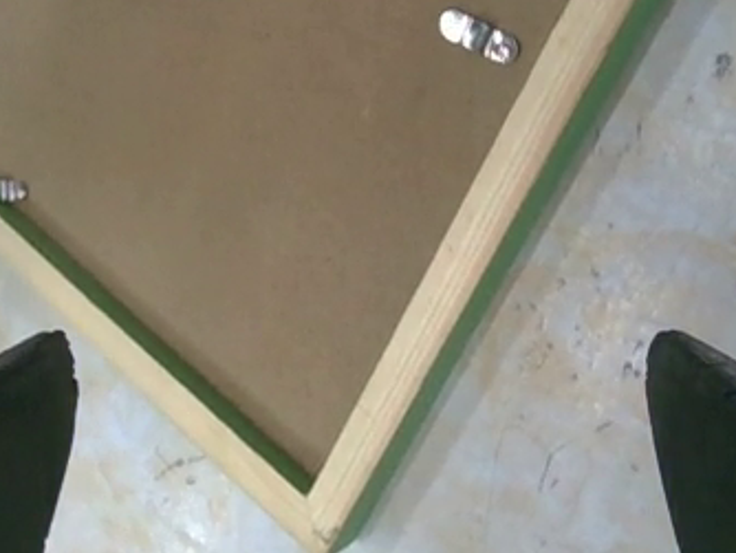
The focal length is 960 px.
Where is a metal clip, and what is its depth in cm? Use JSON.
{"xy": [466, 31], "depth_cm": 26.0}
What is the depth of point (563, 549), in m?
0.270
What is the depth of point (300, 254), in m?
0.296
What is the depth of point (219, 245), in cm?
31.3
